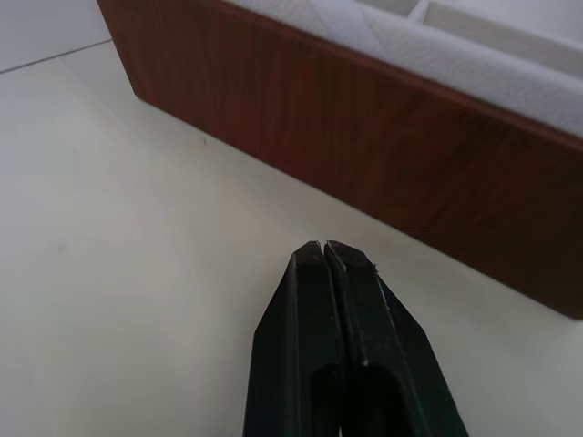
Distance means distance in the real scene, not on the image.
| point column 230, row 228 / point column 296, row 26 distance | 0.06 m |
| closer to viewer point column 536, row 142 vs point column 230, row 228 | point column 536, row 142 |
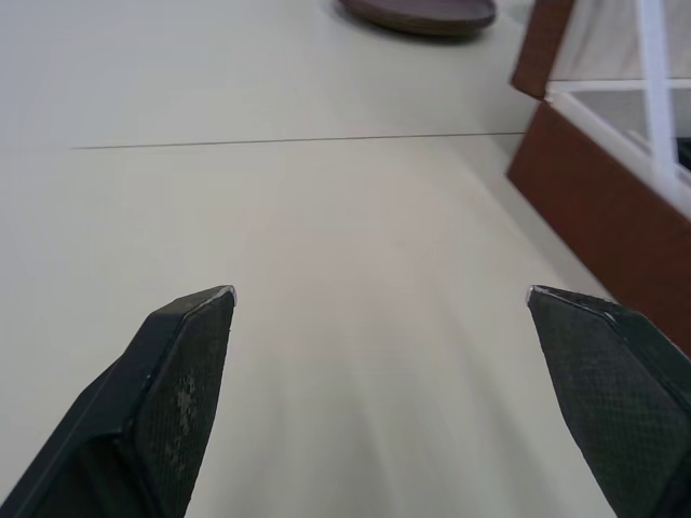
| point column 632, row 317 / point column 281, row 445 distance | 0.11 m |
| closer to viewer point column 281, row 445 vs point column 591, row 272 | point column 281, row 445 |
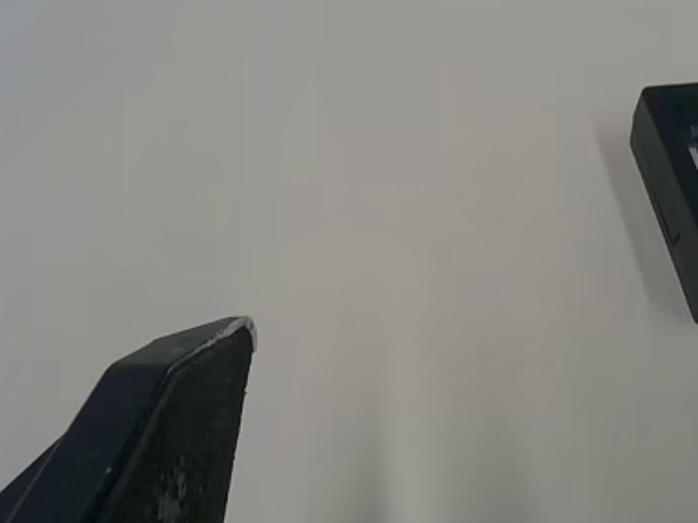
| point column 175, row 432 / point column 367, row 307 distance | 0.12 m |
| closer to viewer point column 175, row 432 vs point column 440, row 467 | point column 175, row 432 |
